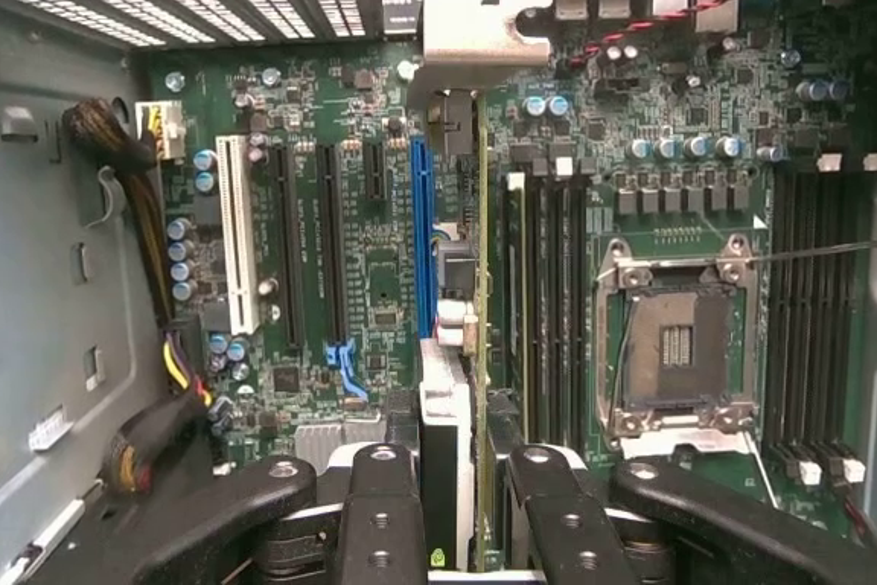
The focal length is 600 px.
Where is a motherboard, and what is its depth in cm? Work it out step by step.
Position in the image: (669, 154)
Edges: (166, 216), (862, 257)
Size in the image = √((862 - 166)² + (257 - 216)²) = 697 px
True size ≈ 32.0 cm
Depth = focal length × true size / size in the image = 600 × 32.0 / 697 = 27.5 cm
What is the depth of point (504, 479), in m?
0.11
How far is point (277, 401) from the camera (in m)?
0.28
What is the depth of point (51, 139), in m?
0.20
